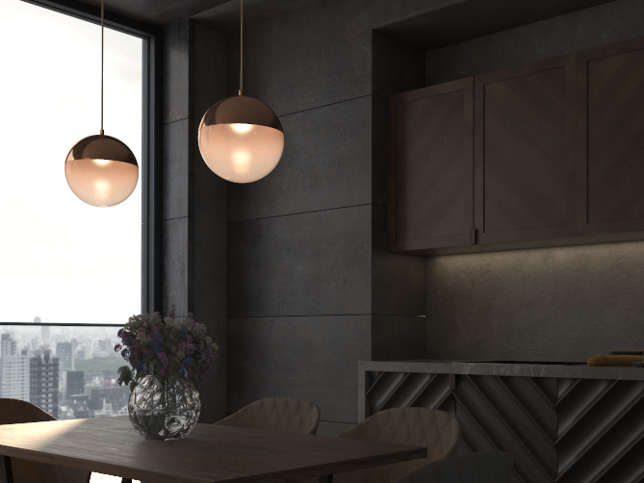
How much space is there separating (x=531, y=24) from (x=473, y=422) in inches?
84.8

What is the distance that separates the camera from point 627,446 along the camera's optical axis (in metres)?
3.45

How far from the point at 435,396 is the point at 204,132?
88.9 inches

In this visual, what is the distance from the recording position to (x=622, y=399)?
3497 mm

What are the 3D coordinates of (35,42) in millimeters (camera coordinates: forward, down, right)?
(4912, -1086, -1580)

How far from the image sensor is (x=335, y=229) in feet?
15.8

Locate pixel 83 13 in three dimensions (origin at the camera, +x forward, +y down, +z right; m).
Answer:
(5.13, -1.30, -1.37)

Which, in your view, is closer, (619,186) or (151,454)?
(151,454)

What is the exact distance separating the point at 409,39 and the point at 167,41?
155 centimetres

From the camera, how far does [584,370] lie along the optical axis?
11.8 feet

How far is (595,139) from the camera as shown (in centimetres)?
394

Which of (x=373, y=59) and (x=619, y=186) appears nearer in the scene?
(x=619, y=186)

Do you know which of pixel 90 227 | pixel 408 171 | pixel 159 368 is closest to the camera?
pixel 159 368

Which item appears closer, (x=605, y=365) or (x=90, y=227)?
(x=605, y=365)

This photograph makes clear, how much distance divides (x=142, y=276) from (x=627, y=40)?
10.0 feet

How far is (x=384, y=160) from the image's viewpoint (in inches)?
187

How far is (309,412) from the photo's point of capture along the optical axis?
324 cm

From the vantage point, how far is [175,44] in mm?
5407

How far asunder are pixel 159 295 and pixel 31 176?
1.03 meters

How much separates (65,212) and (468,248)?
2.28 m

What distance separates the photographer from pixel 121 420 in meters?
3.11

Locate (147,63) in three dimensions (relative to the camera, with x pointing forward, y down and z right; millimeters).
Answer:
(5457, -1094, -1073)

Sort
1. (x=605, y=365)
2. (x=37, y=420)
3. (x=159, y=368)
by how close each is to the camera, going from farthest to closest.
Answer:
(x=605, y=365)
(x=37, y=420)
(x=159, y=368)
